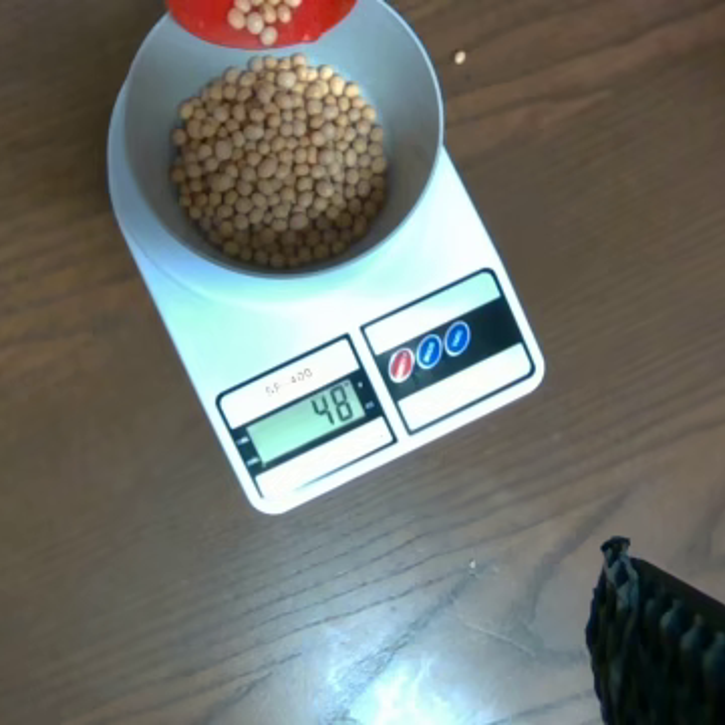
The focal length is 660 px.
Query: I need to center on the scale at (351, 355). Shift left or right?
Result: right
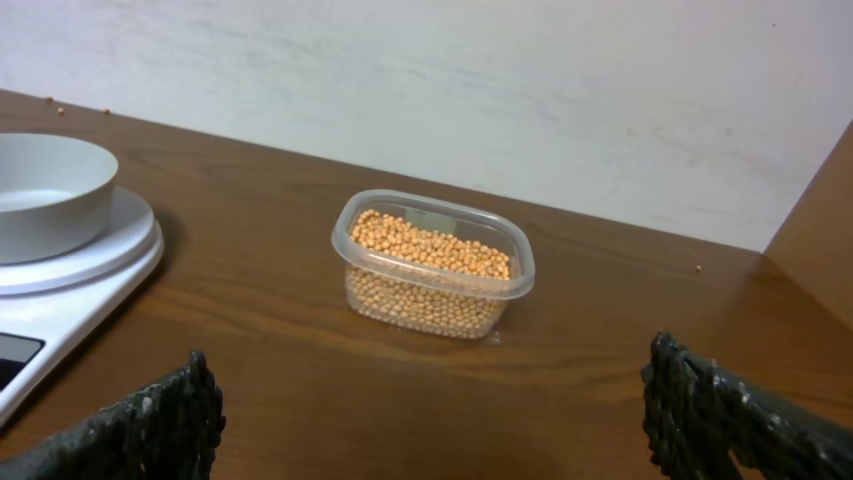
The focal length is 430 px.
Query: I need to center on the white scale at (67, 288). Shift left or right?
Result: left
